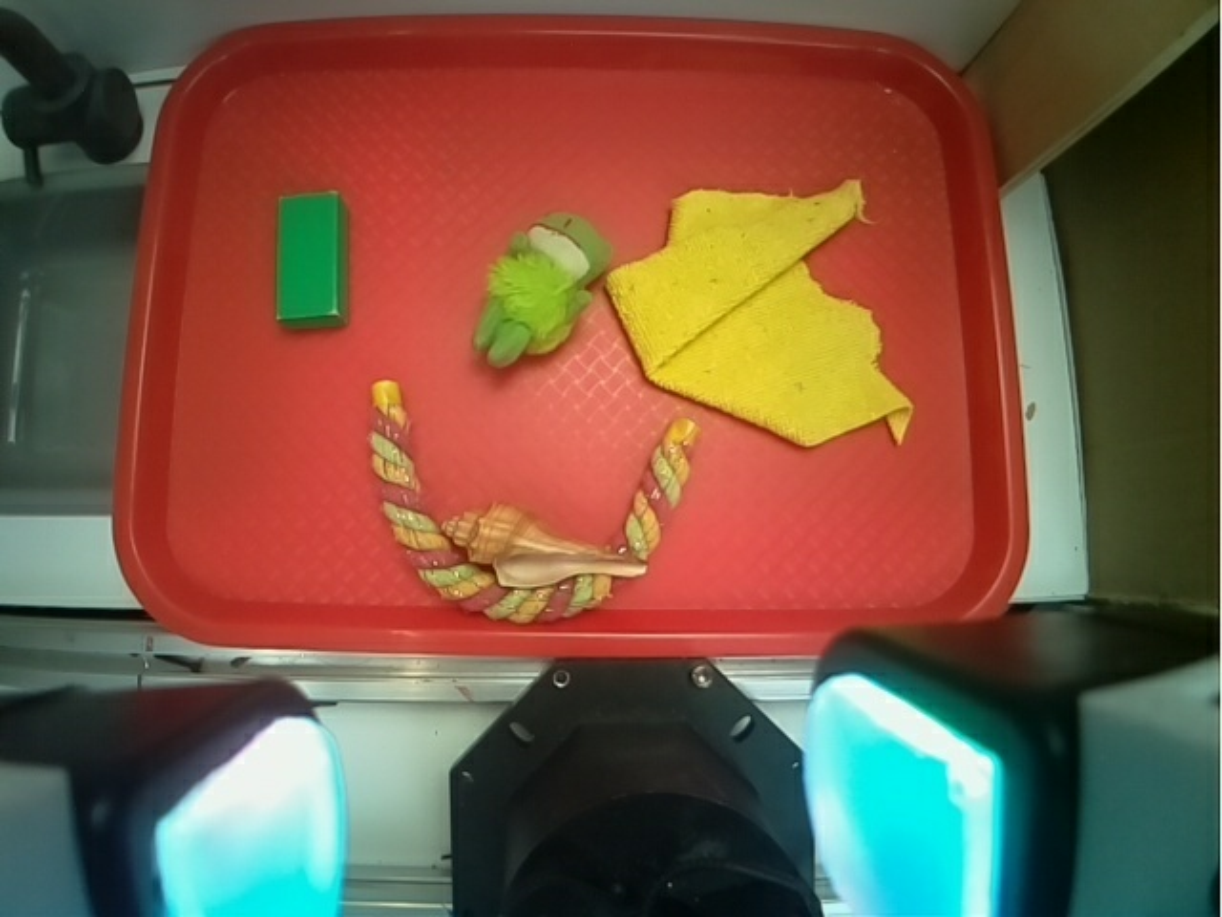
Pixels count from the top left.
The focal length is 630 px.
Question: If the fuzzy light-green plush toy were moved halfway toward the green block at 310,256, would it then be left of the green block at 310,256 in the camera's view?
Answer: no

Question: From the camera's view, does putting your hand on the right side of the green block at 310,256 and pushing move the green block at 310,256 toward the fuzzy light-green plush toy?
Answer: no

